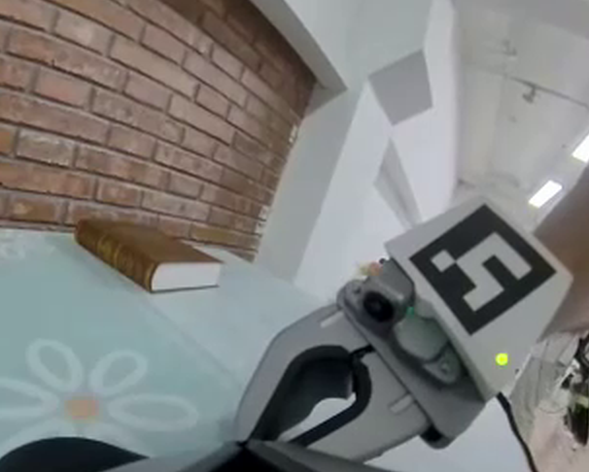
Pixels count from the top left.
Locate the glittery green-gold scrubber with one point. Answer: I don't see any glittery green-gold scrubber in this image.
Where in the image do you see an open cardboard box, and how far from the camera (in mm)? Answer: I don't see an open cardboard box.
